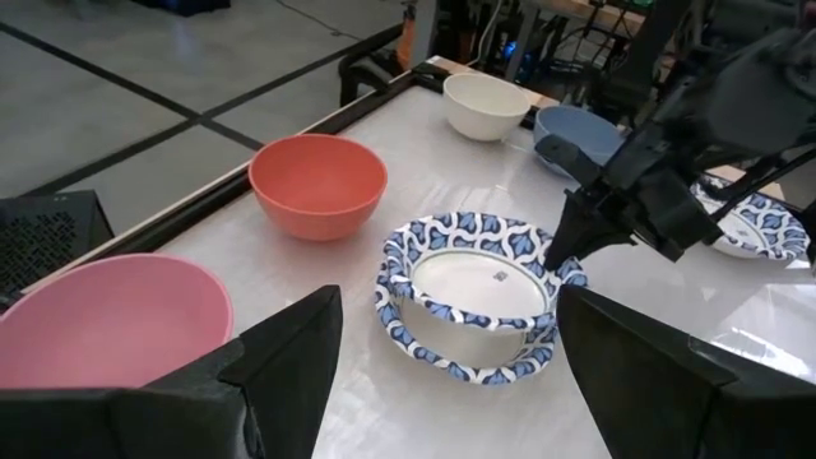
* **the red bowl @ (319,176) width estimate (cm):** 14.3
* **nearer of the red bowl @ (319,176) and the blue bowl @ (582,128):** red bowl
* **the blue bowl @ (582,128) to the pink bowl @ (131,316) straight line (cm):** 71.5
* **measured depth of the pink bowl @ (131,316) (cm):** 33.8
